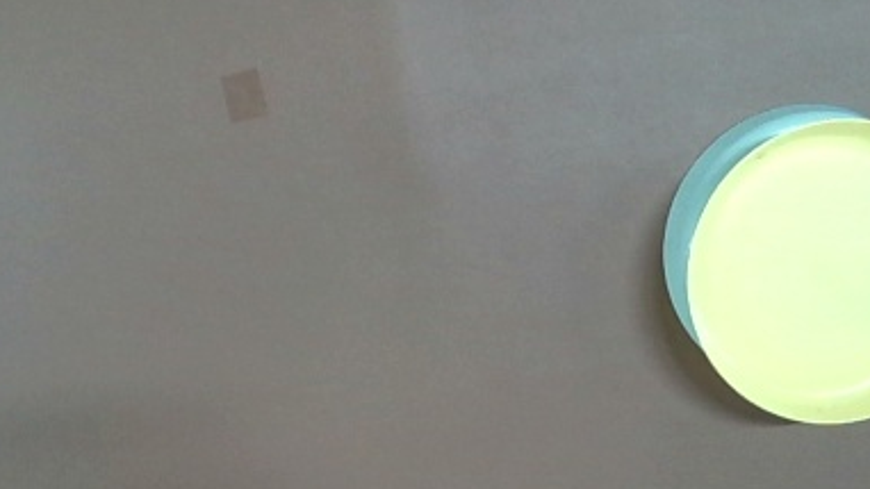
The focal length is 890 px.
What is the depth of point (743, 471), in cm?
57.9
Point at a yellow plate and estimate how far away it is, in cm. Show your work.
Position in the image: (836, 260)
Endpoints: (838, 121), (838, 421)
Apparent span = 421 - 121 = 300 px
True span ≈ 18.7 cm
Depth = focal length × true span / apparent span = 890 × 18.7 / 300 = 55.5 cm
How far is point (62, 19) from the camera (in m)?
0.55
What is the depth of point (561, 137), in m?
0.56
